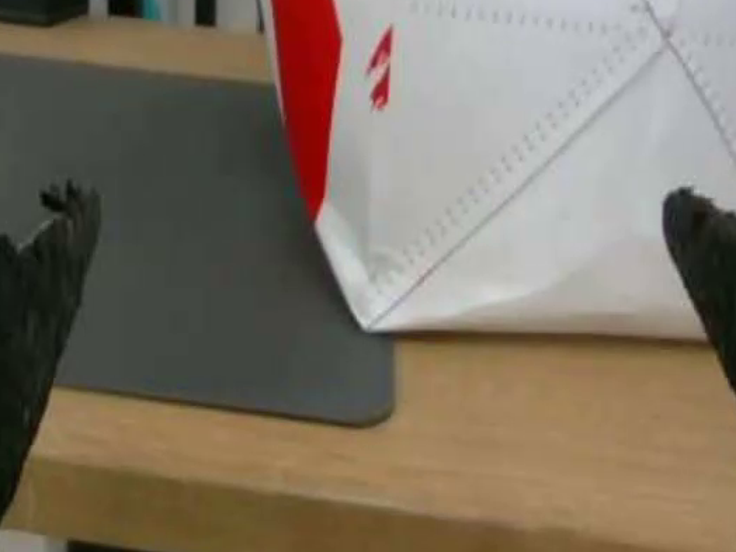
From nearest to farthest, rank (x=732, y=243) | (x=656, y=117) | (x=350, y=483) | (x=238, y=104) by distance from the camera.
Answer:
(x=732, y=243), (x=350, y=483), (x=656, y=117), (x=238, y=104)

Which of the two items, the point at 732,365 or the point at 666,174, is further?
the point at 666,174

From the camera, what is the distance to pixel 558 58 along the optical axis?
0.233m

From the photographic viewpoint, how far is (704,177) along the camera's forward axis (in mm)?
250

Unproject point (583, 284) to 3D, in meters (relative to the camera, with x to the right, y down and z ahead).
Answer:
(0.078, 0.002, 0.254)

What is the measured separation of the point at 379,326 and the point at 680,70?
0.125 metres

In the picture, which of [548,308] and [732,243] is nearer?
[732,243]

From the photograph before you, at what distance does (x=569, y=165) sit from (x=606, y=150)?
0.043 ft

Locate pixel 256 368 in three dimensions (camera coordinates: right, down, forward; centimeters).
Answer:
(-3.8, 2.3, 23.0)

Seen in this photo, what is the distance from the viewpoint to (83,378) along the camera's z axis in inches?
8.45

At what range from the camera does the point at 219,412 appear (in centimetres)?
21.1

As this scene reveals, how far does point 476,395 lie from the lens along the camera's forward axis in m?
0.232

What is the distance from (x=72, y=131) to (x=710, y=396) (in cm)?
36.5

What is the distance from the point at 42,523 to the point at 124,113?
30.3cm

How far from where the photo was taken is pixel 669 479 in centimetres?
20.8

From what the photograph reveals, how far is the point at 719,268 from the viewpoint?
0.372 feet

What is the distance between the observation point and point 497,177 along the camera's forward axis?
0.242m

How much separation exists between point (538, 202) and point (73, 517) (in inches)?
6.68

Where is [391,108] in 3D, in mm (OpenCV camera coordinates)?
(8, -44, 236)

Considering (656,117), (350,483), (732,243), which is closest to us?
(732,243)

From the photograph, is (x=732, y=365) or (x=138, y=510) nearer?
(x=732, y=365)

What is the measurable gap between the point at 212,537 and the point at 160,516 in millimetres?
15

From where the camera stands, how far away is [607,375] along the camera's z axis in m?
0.250
